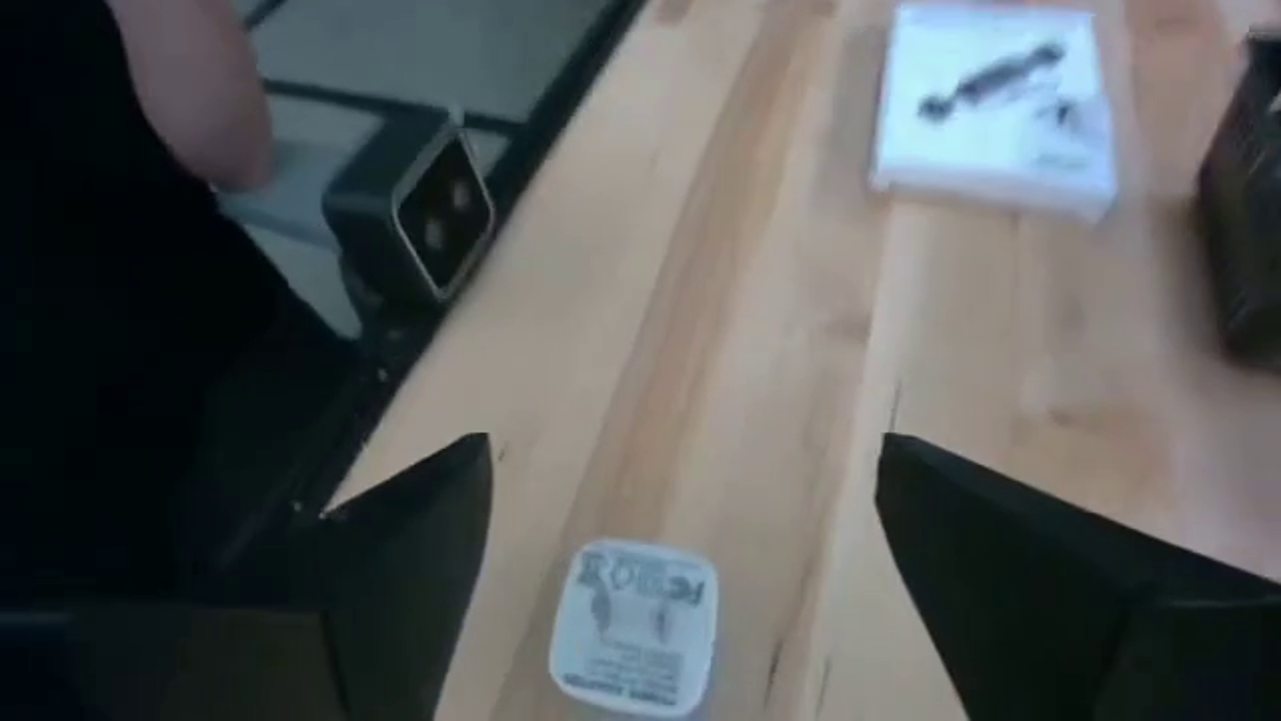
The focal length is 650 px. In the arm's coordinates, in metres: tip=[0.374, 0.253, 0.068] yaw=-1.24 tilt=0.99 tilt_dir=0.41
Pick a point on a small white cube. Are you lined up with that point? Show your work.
Small white cube: pixel (631, 621)
Where the gripper would land if it went straight down: (706, 554)
Offset right in the picture: about -0.017 m
Offset up in the picture: about -0.014 m
Picture right, in the arm's axes = (cos(yaw), sin(yaw)) = (cos(-1.24), sin(-1.24)) = (0.325, -0.946)
Picture up, in the arm's axes = (-sin(yaw), cos(yaw)) = (0.946, 0.325)
Move = offset right * picture right + offset up * picture up = -0.017 * (0.325, -0.946) + (-0.014) * (0.946, 0.325) = (-0.019, 0.012) m
Target = tip + move = (0.374, 0.253) + (-0.019, 0.012) = (0.355, 0.265) m
Distance to move = sqrt((-0.019)^2 + 0.012^2) = 0.022 m
Lined up (within 0.02 m)? 0.022 >= 0.02, so no
